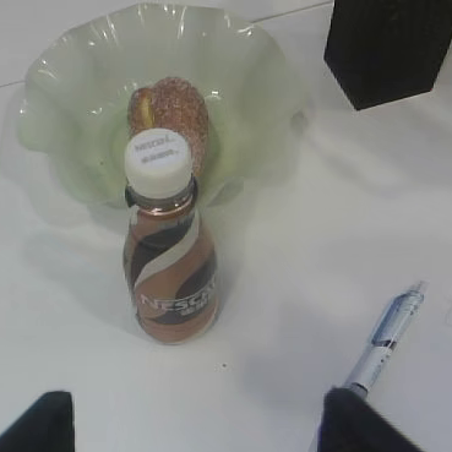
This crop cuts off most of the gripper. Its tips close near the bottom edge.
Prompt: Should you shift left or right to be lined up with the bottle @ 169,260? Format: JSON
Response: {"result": "left"}

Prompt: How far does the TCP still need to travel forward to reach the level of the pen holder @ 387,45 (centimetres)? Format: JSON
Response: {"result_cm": 39.0}

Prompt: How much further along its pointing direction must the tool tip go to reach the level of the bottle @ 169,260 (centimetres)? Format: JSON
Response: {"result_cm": 20.5}

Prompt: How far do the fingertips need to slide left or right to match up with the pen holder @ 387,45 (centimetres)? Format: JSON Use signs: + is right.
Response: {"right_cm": 14.7}

